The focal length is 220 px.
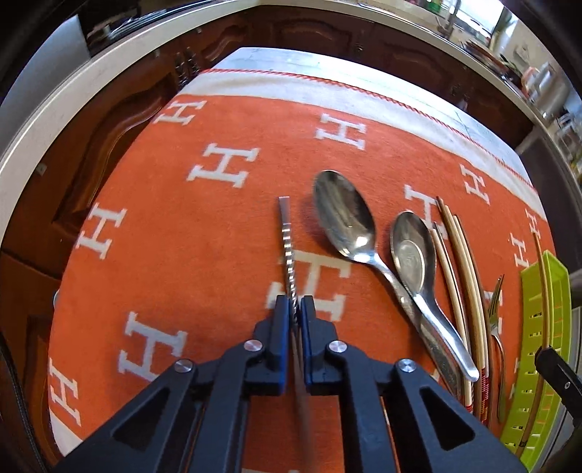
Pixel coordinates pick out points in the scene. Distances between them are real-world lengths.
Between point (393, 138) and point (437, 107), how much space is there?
20.2 cm

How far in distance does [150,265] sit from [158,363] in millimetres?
65

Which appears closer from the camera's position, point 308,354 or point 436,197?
point 308,354

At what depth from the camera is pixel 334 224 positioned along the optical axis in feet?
0.442

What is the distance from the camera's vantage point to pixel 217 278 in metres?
0.131

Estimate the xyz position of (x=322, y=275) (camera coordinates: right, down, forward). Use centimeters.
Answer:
(2.0, 1.7, 13.7)

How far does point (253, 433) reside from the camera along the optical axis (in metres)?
0.097

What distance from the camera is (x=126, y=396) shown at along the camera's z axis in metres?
0.093

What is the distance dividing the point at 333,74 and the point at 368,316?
1.049 ft

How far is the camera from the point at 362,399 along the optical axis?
0.052 m

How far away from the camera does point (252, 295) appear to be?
129mm

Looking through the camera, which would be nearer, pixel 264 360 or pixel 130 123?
pixel 264 360

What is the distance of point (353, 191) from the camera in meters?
0.141

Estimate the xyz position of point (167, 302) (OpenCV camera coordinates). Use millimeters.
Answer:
(-76, 35, 122)

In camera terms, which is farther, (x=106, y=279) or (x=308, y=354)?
(x=106, y=279)

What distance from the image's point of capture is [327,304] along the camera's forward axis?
0.429 feet

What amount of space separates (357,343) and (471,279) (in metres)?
0.115

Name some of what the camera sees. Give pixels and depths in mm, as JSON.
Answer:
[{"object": "orange cloth", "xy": [182, 204], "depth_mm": 148}, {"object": "twisted metal stick", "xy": [287, 251], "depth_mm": 140}]
